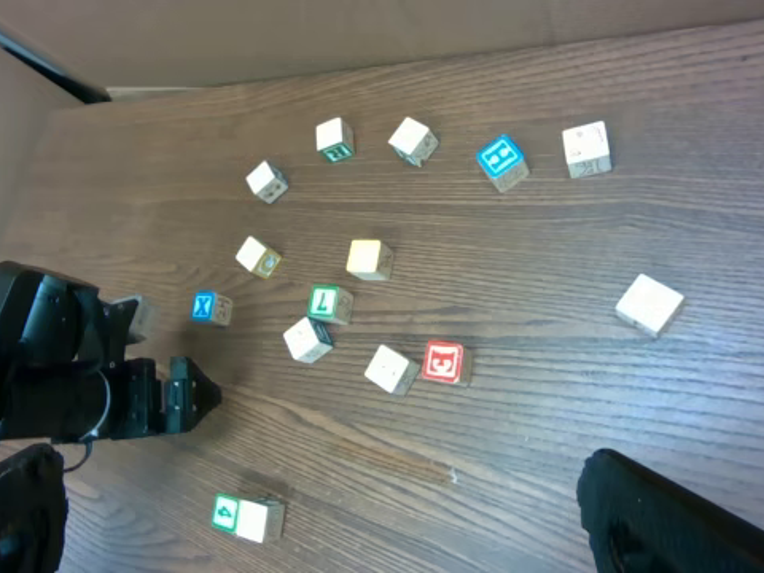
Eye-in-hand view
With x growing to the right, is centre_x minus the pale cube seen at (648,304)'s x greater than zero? no
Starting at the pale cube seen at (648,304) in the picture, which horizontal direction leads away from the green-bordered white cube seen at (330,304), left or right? right
